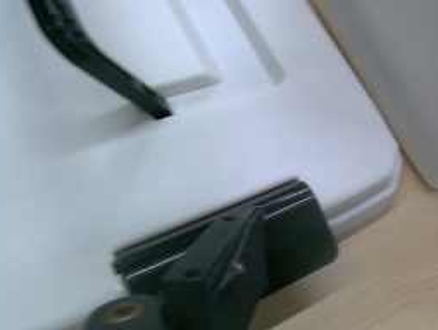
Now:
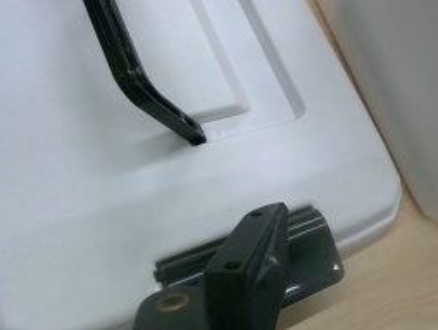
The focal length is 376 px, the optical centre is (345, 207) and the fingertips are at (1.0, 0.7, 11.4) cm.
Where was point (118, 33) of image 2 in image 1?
out of view
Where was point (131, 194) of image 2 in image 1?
[83, 176]
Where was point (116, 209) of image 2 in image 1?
[66, 194]
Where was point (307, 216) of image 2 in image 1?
[292, 189]
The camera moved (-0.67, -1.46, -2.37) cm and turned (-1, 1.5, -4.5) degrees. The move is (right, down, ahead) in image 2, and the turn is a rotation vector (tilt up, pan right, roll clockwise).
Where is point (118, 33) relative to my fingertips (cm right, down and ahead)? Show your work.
Same point in image 1: out of view, so can't triangulate
Depth ≈ 12.4 cm
Right of the camera = (x - centre x) * depth / focal length = (118 - 345) * 12.4 / 376 = -7.5 cm
Down from the camera = (y - centre y) * depth / focal length = (33 - 207) * 12.4 / 376 = -5.7 cm
From the fingertips = (right, down, depth) - fingertips = (-7.5, -5.7, 12.4) - (1.0, 0.7, 11.4) = (-8.5, -6.4, 1.0) cm
Between the fingers? no
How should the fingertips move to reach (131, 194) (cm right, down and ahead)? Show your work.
Same point in image 1: (83, 176)
Lens distortion: small
With the camera's turn undone = (83, 176) rotated by (1, -1.5, 4.5) degrees = (71, 147)
Disparity in x = 71 - 131 = -60 px
Pixels from centre = 71 - 345 = -274 px
Depth = (focal length * move right - pixels from centre * move ahead) / disparity = (376 * (-0.67) - (-274) * (-2.37)) / (-60) = (-251.92 - 649.38) / (-60) = -901.3 / (-60) = 15.0 cm
Right of the camera = (x - centre x) * depth / focal length = (131 - 345) * 15.0 / 376 = -8.5 cm
Down from the camera = (y - centre y) * depth / focal length = (194 - 207) * 15.0 / 376 = -0.5 cm
From the fingertips = (right, down, depth) - fingertips = (-8.5, -0.5, 15.0) - (1.0, 0.7, 11.4) = (-9.5, -1.2, 3.6) cm
Between the fingers? no
